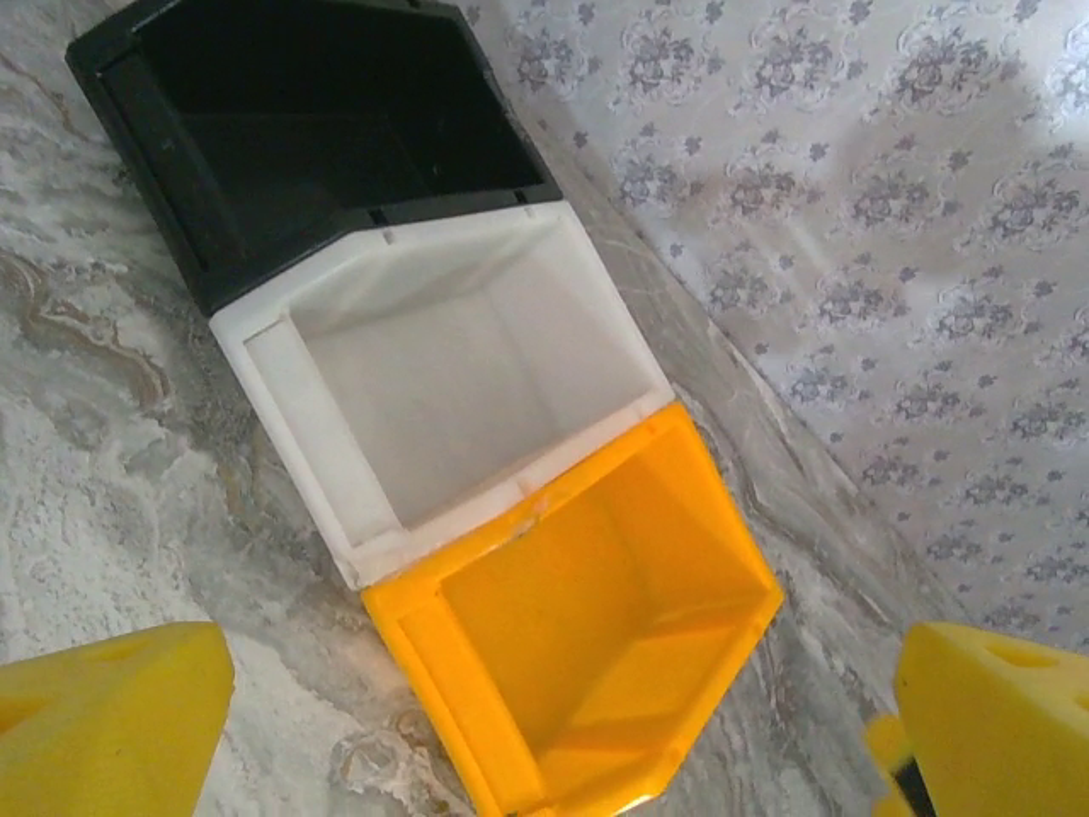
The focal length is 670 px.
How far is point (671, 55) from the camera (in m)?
0.453
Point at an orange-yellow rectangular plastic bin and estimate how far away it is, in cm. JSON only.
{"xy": [587, 647], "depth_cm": 35.1}
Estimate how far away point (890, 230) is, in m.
0.476
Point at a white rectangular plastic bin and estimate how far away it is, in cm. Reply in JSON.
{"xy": [451, 400], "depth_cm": 35.6}
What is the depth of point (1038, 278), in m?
0.461
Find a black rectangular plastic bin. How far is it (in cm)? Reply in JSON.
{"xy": [308, 138], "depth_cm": 35.7}
